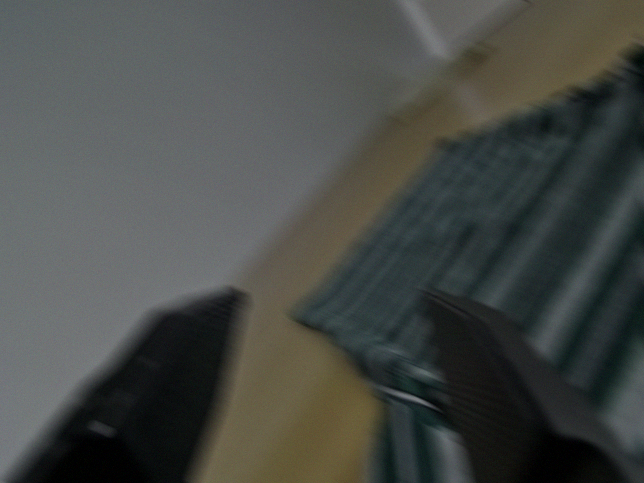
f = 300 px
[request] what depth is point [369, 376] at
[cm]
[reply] ~19.3 cm
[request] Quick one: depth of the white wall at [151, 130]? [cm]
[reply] ~57.5 cm
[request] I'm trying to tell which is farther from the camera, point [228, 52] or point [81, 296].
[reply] point [228, 52]
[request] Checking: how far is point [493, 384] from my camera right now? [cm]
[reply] ~6.1 cm
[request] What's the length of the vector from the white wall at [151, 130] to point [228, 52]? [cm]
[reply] ~23.0 cm
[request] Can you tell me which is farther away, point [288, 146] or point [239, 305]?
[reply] point [288, 146]
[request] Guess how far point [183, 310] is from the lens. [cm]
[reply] ~7.2 cm
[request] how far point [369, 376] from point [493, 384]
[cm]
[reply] ~14.2 cm
